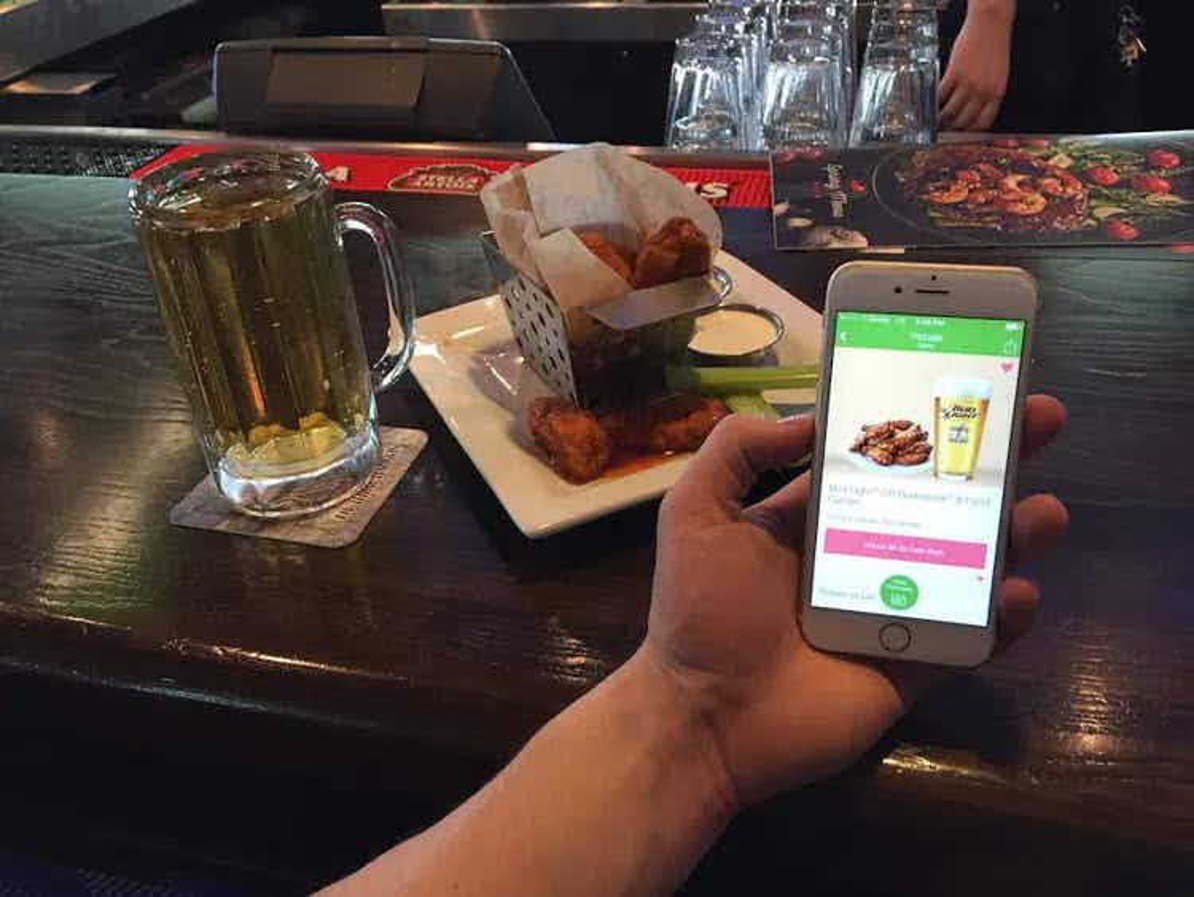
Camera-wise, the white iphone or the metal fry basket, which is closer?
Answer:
The white iphone
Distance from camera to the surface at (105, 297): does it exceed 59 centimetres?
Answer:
Yes
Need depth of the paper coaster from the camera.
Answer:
69.1 centimetres
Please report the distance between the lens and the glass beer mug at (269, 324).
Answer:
67.4 centimetres
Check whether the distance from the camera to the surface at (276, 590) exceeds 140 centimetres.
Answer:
No
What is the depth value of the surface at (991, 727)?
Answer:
58.3 centimetres
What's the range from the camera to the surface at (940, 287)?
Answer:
59.0 centimetres
